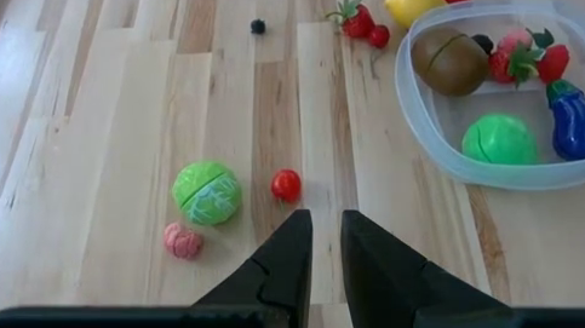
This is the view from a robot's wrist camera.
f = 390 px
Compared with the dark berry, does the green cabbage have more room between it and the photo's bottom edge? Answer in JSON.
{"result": "no"}
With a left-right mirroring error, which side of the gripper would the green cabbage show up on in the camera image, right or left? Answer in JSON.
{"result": "right"}
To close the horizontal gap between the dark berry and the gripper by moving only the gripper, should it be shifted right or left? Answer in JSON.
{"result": "left"}
